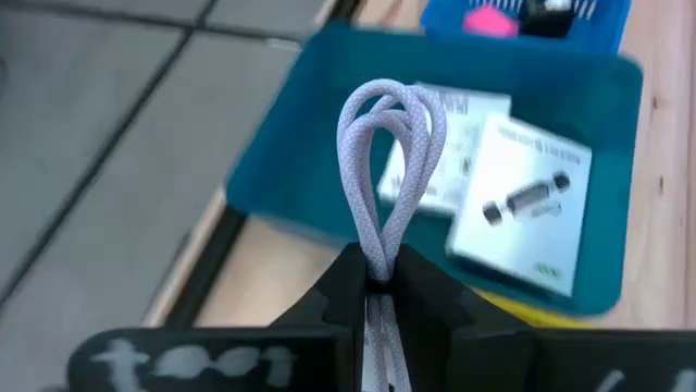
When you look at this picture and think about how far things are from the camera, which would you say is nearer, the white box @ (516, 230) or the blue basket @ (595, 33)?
white box
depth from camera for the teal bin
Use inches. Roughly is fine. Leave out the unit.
11
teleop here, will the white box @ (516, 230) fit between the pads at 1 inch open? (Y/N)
N
